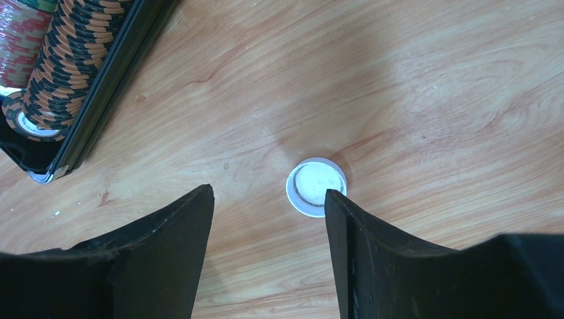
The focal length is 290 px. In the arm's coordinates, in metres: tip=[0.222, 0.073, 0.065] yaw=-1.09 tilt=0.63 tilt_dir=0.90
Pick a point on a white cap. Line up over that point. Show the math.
White cap: pixel (316, 176)
Spot straight below the gripper: (293, 161)
Offset right in the image ≈ 0.016 m
Offset up in the image ≈ -0.010 m
Image right, in the arm's axes = (cos(yaw), sin(yaw)) = (cos(-1.09), sin(-1.09)) = (0.462, -0.887)
Image up, in the arm's axes = (-sin(yaw), cos(yaw)) = (0.887, 0.462)
Move = offset right * image right + offset up * image up = 0.016 * (0.462, -0.887) + (-0.010) * (0.887, 0.462) = (-0.001, -0.019) m
New position = tip + move = (0.222, 0.073) + (-0.001, -0.019) = (0.221, 0.054) m
Length of the move = sqrt((-0.001)^2 + (-0.019)^2) = 0.019 m
Lined up before the move (within 0.02 m)? 0.019 < 0.02, so yes
